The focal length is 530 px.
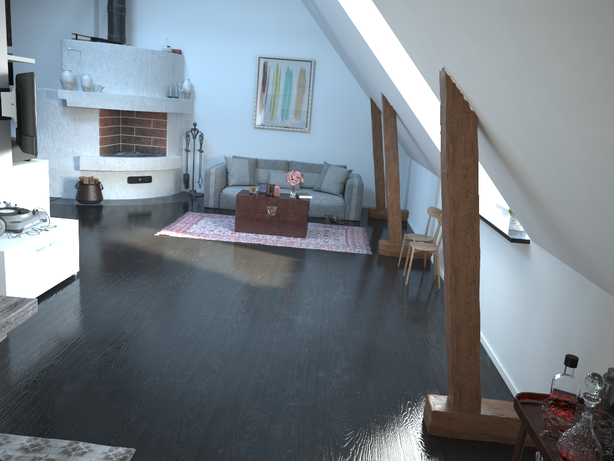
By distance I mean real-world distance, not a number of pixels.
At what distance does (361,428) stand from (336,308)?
1.73 meters

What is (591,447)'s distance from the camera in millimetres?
1440

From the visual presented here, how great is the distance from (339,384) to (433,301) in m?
1.90

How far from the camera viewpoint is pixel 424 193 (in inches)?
283

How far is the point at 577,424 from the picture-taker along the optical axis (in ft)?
4.84

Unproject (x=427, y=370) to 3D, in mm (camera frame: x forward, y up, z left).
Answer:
(3542, -929, -801)

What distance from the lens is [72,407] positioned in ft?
9.20

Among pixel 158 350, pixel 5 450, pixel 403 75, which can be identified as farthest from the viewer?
pixel 403 75

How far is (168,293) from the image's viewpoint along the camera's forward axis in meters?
4.54

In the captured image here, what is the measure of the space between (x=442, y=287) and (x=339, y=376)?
2260 mm

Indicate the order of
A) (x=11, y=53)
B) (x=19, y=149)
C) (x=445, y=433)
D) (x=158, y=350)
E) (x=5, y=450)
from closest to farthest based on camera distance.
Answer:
(x=5, y=450)
(x=445, y=433)
(x=158, y=350)
(x=19, y=149)
(x=11, y=53)

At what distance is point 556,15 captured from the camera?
1.16 metres

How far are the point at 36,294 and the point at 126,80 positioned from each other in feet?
15.8

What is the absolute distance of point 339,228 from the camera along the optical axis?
748 centimetres

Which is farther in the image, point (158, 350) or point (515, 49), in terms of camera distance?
point (158, 350)

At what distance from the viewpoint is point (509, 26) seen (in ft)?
4.70

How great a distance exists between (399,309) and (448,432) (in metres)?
1.84

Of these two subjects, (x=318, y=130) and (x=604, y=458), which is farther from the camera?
(x=318, y=130)

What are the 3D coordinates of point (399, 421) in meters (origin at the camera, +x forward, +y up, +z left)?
(2.92, -1.05, -0.51)

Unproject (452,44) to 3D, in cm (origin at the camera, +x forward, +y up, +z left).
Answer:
(206, 72, -56)

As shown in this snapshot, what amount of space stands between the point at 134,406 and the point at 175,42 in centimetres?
742

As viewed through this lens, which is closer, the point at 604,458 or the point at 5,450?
the point at 604,458

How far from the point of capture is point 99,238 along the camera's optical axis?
603cm
